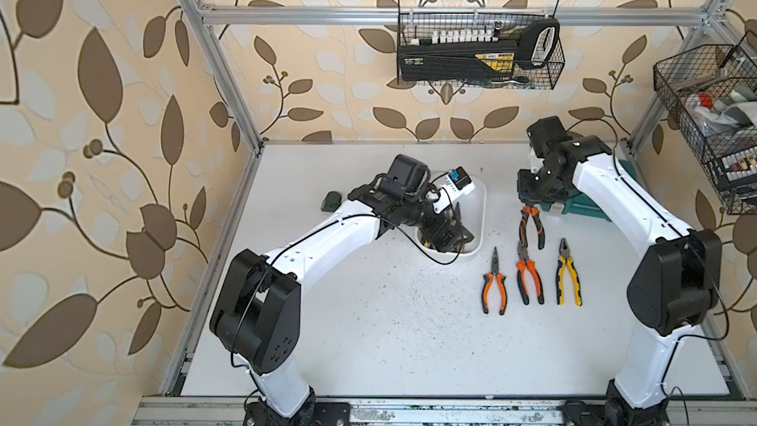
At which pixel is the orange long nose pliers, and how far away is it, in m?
(489, 277), 0.937 m
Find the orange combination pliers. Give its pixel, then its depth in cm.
(524, 262), 96.2 cm
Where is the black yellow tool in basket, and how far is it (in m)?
(505, 52), 0.825 m
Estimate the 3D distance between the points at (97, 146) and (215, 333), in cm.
42.9
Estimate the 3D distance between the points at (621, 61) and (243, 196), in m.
1.12
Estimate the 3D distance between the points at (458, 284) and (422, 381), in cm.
22.7
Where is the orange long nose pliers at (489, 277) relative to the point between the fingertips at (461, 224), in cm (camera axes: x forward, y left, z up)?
9.8, -7.5, -13.5
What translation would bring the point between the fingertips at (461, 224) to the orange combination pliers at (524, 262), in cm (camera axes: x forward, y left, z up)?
12.2, -16.4, -10.5
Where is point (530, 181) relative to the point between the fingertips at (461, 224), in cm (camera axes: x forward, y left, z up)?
-1.8, -14.0, 9.0
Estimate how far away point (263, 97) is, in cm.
113.7
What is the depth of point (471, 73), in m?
0.87
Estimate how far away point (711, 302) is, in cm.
52.4
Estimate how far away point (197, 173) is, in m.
0.98
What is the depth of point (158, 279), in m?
0.84
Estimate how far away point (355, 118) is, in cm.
119.7
